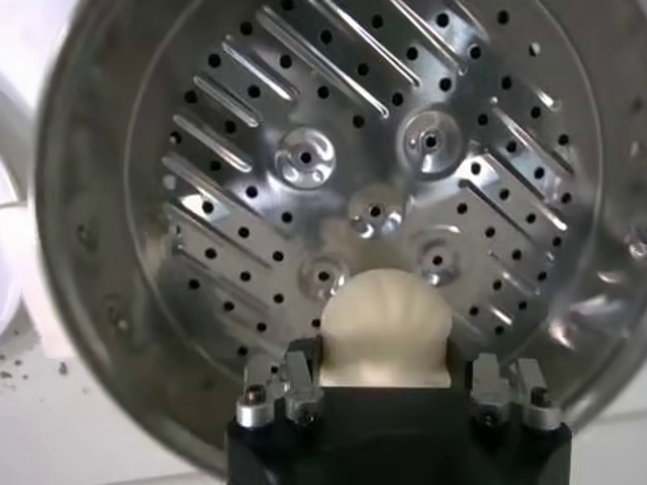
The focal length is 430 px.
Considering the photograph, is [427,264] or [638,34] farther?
[427,264]

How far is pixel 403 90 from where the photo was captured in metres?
0.236

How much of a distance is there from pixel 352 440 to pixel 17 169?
0.394 metres

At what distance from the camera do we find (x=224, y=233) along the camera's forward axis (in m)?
0.264

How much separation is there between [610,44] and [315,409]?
216mm

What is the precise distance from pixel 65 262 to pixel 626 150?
0.287 metres

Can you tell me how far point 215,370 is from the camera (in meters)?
0.278

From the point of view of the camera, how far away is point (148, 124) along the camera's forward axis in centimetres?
24.1

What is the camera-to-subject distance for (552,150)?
245mm

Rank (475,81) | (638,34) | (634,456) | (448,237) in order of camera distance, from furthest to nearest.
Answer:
1. (634,456)
2. (448,237)
3. (475,81)
4. (638,34)

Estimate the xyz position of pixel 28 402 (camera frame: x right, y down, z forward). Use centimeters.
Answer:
(-30.4, 16.6, 47.2)

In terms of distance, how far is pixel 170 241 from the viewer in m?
0.264

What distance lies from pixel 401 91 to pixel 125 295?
0.613ft

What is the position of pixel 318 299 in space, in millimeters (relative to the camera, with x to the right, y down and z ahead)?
(-3, 37, 278)

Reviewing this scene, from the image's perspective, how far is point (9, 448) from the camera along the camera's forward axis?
19.29 inches

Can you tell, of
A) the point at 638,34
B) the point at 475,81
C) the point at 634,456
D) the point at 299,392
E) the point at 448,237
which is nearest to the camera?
the point at 299,392

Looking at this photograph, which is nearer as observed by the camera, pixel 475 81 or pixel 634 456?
pixel 475 81

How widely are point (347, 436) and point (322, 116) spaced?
0.555 feet

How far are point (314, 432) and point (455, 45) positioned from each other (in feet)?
0.671

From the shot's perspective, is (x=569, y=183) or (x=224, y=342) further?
(x=224, y=342)

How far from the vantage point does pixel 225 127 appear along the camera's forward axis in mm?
244

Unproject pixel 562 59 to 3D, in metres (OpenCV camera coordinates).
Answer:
(0.133, -0.102, 0.228)

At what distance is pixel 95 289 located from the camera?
0.719 ft
